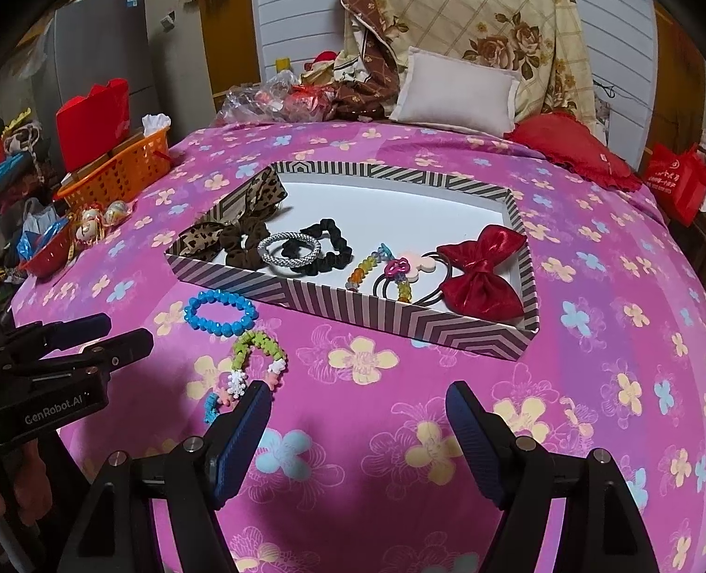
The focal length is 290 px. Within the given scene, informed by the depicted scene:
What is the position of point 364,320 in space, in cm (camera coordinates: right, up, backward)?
(0.8, -2.4, -20.6)

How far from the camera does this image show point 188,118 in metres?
1.309

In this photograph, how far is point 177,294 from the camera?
25.6 cm

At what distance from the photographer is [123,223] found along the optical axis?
410 mm

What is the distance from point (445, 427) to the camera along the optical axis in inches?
6.14

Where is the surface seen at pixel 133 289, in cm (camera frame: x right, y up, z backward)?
(-25.9, 0.3, -26.8)

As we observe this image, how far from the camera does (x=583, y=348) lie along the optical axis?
185 mm

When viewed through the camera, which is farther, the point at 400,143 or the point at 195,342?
the point at 400,143

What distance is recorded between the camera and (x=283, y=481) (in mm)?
136

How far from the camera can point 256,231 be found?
0.285m

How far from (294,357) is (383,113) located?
0.946 m

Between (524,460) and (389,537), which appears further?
(389,537)

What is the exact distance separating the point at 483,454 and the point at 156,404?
0.721 ft

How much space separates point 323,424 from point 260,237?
19.8 cm

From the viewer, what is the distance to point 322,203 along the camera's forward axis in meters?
0.353

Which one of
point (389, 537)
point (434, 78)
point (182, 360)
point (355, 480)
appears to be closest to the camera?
point (389, 537)

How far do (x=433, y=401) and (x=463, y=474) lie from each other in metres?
0.053

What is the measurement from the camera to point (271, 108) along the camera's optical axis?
2.872 feet

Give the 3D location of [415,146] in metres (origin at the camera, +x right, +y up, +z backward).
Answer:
(0.118, 0.270, -0.495)

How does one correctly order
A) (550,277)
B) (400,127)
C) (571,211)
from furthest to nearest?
(400,127), (571,211), (550,277)

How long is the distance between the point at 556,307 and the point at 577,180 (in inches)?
19.15

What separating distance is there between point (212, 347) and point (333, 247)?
0.487 ft

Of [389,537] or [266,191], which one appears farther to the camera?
[266,191]
